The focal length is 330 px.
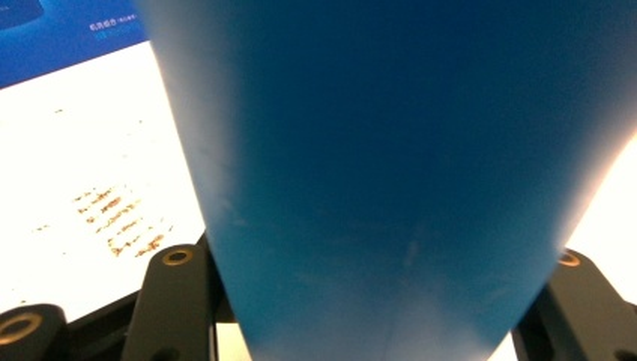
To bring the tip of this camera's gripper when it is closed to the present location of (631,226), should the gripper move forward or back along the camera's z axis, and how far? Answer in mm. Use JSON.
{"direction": "forward", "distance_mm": 63}

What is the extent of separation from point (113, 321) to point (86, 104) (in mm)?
269

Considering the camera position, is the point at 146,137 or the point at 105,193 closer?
the point at 105,193

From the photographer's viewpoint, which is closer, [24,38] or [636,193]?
[636,193]

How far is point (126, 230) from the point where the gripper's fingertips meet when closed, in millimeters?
133

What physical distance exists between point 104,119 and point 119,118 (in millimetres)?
12

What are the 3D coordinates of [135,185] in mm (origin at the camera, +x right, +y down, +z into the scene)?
(-113, 3, 203)

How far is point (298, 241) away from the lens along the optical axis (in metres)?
0.053

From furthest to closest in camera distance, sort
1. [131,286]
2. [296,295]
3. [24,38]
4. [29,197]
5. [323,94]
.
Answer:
[24,38]
[29,197]
[131,286]
[296,295]
[323,94]

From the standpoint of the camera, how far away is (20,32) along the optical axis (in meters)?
0.286

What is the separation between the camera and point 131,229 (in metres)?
0.179

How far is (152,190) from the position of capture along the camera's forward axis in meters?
0.201

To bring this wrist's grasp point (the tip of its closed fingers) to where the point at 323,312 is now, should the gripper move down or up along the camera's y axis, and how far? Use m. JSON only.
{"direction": "down", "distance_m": 0.017}

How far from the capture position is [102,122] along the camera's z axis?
0.253m

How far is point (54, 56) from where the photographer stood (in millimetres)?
310

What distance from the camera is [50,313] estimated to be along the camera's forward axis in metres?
0.062

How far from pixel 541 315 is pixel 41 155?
0.954 feet

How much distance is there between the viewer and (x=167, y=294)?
0.067m

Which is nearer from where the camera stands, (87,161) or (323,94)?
(323,94)

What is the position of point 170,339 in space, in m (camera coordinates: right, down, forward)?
(-0.025, 0.027, 0.056)

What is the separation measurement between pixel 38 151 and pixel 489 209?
0.949 ft

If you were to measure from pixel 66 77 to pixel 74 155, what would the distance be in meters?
0.135

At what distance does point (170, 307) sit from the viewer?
0.207ft

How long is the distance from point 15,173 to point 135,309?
8.80 inches

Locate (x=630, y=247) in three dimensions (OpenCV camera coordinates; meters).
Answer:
(0.160, 0.034, 0.165)

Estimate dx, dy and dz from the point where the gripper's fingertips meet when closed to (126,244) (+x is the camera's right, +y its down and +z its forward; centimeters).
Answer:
(-11.0, 2.5, 6.0)

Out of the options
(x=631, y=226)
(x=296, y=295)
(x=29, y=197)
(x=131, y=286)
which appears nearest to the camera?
(x=296, y=295)
